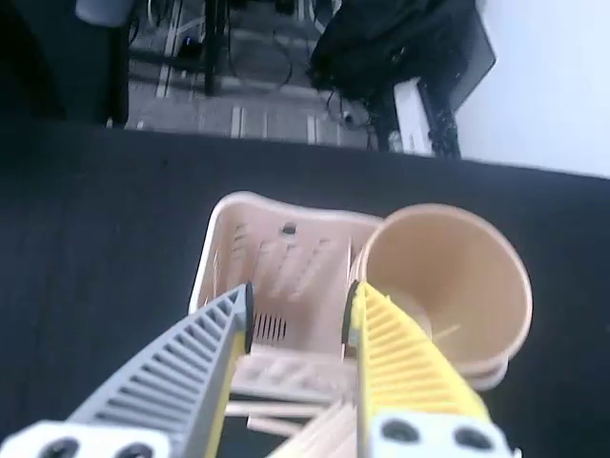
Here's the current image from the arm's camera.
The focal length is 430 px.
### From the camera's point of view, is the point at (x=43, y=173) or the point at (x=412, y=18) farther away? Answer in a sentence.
Given the point at (x=412, y=18) and the point at (x=43, y=173), the farther one from the lens is the point at (x=412, y=18).

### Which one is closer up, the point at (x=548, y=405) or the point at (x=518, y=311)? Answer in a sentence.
Looking at the point at (x=548, y=405) and the point at (x=518, y=311), the camera sits closer to the point at (x=518, y=311).

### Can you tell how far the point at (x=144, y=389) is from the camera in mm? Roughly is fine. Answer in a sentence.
The distance between the lens and the point at (x=144, y=389) is 84 millimeters.

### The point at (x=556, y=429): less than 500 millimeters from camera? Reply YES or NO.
YES

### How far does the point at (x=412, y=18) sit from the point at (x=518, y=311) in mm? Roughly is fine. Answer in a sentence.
The distance separating the point at (x=518, y=311) and the point at (x=412, y=18) is roughly 1112 millimeters.

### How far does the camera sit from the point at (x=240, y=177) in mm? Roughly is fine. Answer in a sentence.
The point at (x=240, y=177) is at a depth of 406 millimeters.

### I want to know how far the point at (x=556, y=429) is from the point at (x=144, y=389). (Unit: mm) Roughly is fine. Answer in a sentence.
The straight-line distance between the point at (x=556, y=429) and the point at (x=144, y=389) is 384 millimeters.

